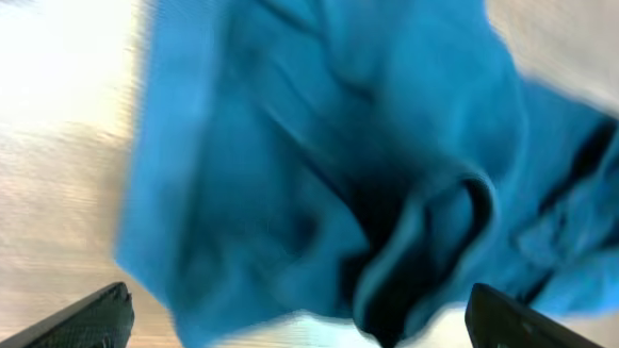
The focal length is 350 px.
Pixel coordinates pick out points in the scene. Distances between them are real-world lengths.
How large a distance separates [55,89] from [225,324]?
152mm

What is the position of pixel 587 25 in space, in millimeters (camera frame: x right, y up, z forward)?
(208, 112, 262)

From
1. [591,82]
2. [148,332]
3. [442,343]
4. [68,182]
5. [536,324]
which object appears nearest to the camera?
[536,324]

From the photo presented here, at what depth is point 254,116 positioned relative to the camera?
18.9 centimetres

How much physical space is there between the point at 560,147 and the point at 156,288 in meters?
0.308

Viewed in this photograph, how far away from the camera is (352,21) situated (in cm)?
17.0

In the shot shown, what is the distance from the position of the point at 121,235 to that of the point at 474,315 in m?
0.177

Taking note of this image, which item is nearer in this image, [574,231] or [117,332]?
[117,332]

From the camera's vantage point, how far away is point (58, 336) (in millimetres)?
65

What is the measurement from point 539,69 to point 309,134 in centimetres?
19.3

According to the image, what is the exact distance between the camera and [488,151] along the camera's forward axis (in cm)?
19.4

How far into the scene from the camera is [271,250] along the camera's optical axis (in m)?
0.201

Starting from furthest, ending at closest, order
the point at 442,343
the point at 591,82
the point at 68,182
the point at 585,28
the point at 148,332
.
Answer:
1. the point at 442,343
2. the point at 591,82
3. the point at 585,28
4. the point at 148,332
5. the point at 68,182

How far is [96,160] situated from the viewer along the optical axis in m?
0.176

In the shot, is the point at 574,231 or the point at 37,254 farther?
the point at 574,231

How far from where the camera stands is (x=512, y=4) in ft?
0.764

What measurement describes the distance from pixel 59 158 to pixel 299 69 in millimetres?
130

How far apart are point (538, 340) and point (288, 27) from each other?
16.2 centimetres

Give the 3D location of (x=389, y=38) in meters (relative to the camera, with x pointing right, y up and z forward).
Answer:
(0.039, 0.065, 0.168)

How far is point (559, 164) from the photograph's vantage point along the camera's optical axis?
27.4 cm

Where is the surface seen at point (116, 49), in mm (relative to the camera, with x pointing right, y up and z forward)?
(-93, 60, 163)

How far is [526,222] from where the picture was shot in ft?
0.906

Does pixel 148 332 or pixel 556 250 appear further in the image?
pixel 556 250
